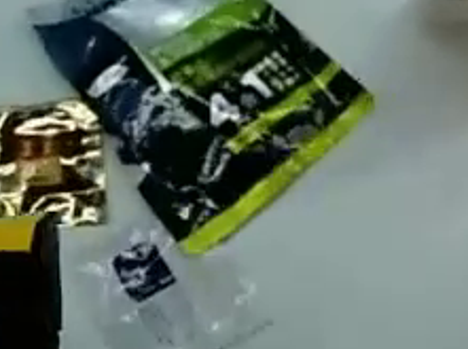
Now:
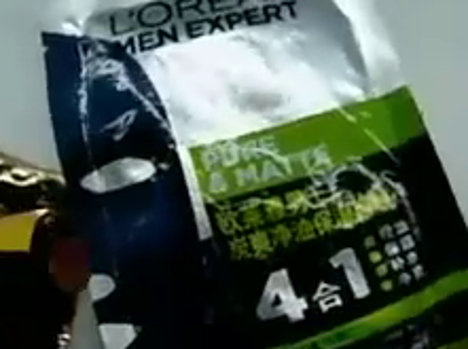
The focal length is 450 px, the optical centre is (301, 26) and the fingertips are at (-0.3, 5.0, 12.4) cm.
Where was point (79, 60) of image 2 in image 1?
[62, 33]
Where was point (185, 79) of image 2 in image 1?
[127, 19]
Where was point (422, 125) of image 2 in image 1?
[267, 3]
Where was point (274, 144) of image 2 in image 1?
[189, 34]
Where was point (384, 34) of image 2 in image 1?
out of view
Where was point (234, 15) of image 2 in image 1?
out of view
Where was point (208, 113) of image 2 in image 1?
[147, 31]
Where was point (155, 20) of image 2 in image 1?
out of view
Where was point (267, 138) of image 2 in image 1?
[185, 33]
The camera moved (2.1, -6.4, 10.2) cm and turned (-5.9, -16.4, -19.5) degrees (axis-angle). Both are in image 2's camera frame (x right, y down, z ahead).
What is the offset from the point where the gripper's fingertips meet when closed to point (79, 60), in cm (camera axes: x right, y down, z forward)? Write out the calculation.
Match in image 1: (62, 33)
Lens distortion: too large to triangulate
Depth by eye: about 13.8 cm
Right of the camera: about -7.5 cm
Down from the camera: about 1.1 cm
From the fingertips = (right, down, depth) - fingertips = (-7.5, 1.1, 13.8) - (-0.3, 5.0, 12.4) = (-7.2, -3.9, 1.4) cm
Between the fingers? no
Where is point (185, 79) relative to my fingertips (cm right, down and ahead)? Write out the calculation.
Match in image 1: (127, 19)
Lens distortion: small
Without the rotation = (127, 19) rotated by (5.9, 16.4, 19.5) degrees = (279, -59)
Parallax in y = -59 - 79 = -138 px
Pixels from centre = -59 - 26 = -85 px
Depth = (focal length * move down - pixels from centre * move ahead) / parallax = (450 * (-6.4) - (-85) * 10.2) / (-138) = (-2880 - (-867)) / (-138) = -2013 / (-138) = 14.6 cm
Right of the camera: about -3.9 cm
Down from the camera: about 1.8 cm
From the fingertips = (right, down, depth) - fingertips = (-3.9, 1.8, 14.6) - (-0.3, 5.0, 12.4) = (-3.6, -3.2, 2.2) cm
Between the fingers? no
